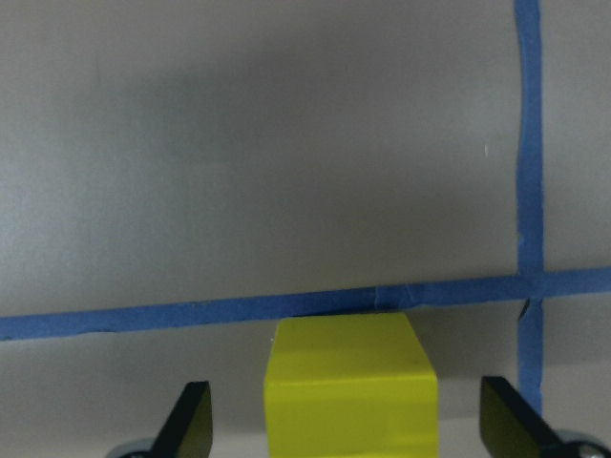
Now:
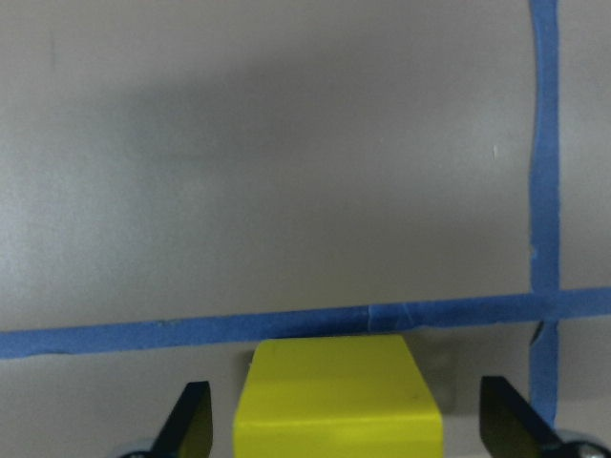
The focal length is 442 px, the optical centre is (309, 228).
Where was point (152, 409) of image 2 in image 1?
[186, 379]
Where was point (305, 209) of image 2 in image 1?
[319, 203]
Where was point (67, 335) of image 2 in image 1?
[112, 315]
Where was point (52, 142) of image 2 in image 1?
[98, 147]
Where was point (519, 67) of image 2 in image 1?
[507, 76]
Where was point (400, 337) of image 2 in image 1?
[403, 314]
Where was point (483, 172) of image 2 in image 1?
[475, 169]
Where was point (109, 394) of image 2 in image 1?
[149, 366]
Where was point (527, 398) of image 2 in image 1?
[516, 367]
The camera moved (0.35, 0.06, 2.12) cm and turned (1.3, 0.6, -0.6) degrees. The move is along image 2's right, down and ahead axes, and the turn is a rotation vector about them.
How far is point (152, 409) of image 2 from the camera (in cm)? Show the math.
Same point in image 1: (186, 379)
Lens distortion: small
Corrected for the turn = (186, 379) rotated by (-1.3, -0.6, 0.6) degrees = (178, 389)
Disparity in x = 178 - 152 = 26 px
Pixels from centre = 178 - 309 = -131 px
Depth = (focal length × move right - pixels from centre × move ahead) / disparity = (442 × 0.35 - (-131) × 2.12) / 26 = (154.7 - (-277.72)) / 26 = 432.42 / 26 = 16.6 cm
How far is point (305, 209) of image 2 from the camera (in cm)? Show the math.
Same point in image 1: (319, 203)
Lens distortion: small
Corrected for the turn = (319, 203) rotated by (-1.3, -0.6, 0.6) degrees = (315, 213)
Disparity in x = 315 - 305 = 10 px
Pixels from centre = 315 - 309 = 6 px
Depth = (focal length × move right - pixels from centre × move ahead) / disparity = (442 × 0.35 - 6 × 2.12) / 10 = (154.7 - 12.72) / 10 = 141.98 / 10 = 14.2 cm
